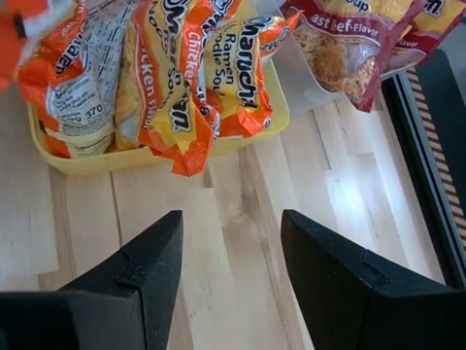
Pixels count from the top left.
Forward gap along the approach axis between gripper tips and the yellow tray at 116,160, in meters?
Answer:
approximately 0.120 meters
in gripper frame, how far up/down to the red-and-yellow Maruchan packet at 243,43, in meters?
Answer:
0.063 meters up
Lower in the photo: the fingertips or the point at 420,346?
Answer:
the point at 420,346
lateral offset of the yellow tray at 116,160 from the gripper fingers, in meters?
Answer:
0.078 meters to the left
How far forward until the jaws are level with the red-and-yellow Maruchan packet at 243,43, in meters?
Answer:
approximately 0.111 meters
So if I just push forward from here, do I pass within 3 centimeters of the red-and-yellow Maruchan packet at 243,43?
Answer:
no
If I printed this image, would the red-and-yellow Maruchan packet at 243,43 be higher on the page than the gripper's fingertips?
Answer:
yes
